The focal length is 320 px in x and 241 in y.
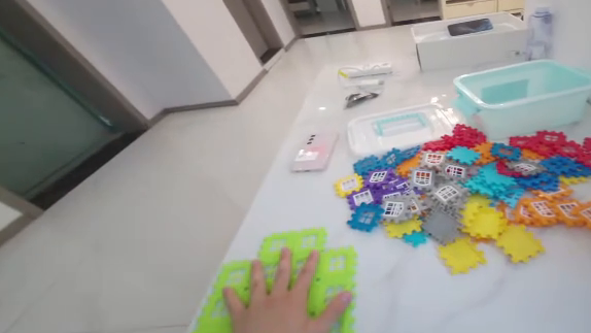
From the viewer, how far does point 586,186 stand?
0.392 metres

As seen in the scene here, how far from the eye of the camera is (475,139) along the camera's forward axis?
1.795 ft

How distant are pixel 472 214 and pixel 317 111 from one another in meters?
0.560

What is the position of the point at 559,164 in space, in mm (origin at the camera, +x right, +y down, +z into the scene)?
(422, 9, 434)

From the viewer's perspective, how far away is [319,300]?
1.510 feet

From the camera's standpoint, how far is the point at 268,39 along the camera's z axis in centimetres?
402.5

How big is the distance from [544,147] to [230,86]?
290.7cm

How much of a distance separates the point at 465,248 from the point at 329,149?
0.383 m

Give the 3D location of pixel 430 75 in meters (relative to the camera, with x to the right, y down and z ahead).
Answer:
(0.396, -0.357, 0.868)

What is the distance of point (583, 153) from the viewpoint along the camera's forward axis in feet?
1.424

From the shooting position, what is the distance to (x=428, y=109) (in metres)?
0.693

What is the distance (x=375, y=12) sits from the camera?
3544 millimetres

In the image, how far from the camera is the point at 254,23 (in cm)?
371.7

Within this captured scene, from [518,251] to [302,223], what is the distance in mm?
335

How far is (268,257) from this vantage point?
54.6 centimetres

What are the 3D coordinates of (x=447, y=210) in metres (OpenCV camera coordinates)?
(0.214, 0.088, 0.444)

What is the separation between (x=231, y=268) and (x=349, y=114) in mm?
471
